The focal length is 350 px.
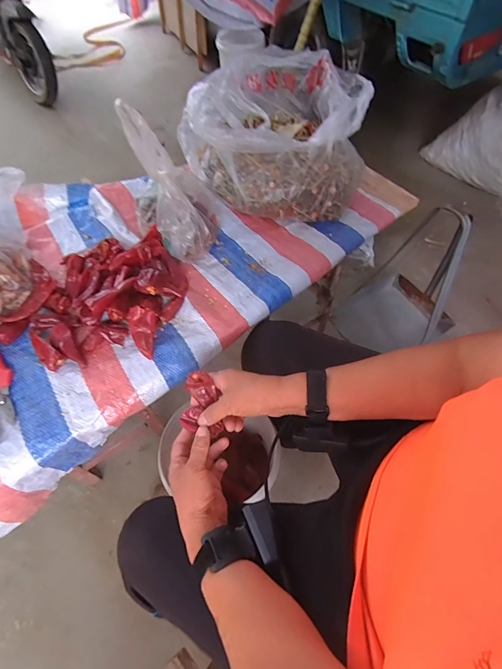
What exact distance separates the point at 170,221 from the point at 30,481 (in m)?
0.462

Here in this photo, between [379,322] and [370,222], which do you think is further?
[379,322]

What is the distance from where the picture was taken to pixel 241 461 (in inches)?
32.34

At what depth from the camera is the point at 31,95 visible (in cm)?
191.1

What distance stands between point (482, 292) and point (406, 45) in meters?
0.900

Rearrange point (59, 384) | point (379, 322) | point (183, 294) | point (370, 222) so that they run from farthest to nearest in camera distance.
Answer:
point (379, 322) → point (370, 222) → point (183, 294) → point (59, 384)

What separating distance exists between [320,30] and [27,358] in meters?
1.661

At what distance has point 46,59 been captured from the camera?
5.464ft

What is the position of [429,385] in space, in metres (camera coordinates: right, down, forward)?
(0.186, 0.054, 0.363)

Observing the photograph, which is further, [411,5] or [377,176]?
[411,5]

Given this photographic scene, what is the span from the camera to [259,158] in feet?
2.203

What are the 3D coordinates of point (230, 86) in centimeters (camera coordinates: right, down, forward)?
(-4.1, -48.7, 68.1)

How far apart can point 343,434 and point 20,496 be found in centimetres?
46.5

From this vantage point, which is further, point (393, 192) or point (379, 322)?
point (379, 322)

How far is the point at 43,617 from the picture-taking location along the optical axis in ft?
2.461

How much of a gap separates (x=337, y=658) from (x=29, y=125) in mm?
2483

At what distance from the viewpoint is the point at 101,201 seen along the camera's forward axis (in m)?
0.710

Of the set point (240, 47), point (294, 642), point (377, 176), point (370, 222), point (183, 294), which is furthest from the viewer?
point (240, 47)

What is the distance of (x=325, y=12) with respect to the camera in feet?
4.454

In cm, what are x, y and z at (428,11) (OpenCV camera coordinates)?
(57.3, -103.9, 111.9)

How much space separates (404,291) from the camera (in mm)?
1173

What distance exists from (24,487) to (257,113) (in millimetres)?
758

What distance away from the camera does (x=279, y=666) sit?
0.853 ft
